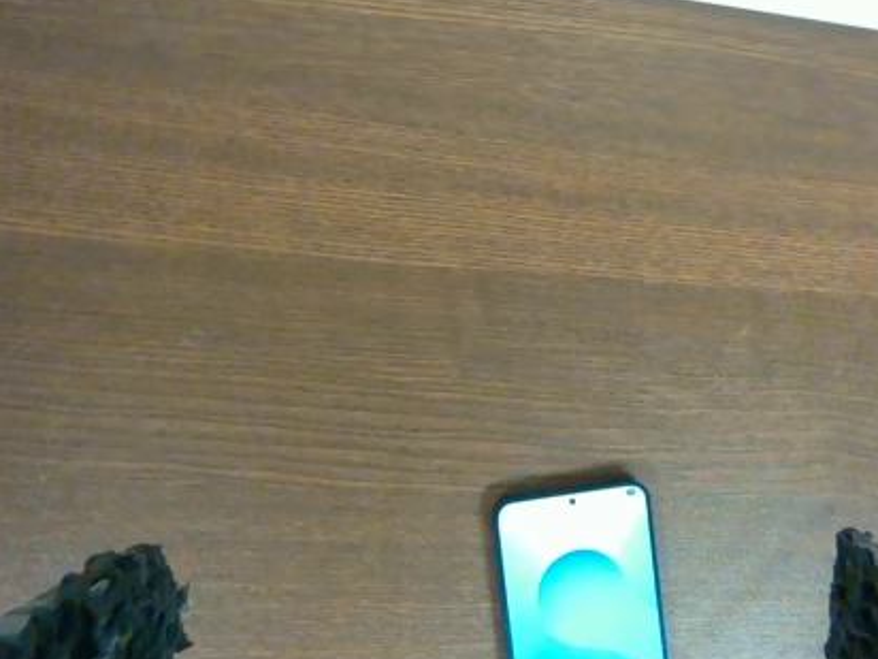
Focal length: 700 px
the depth at the phone @ (x=576, y=536)? 327 millimetres
Which way is the phone @ (x=576, y=536), left or right of the gripper jaws? Right
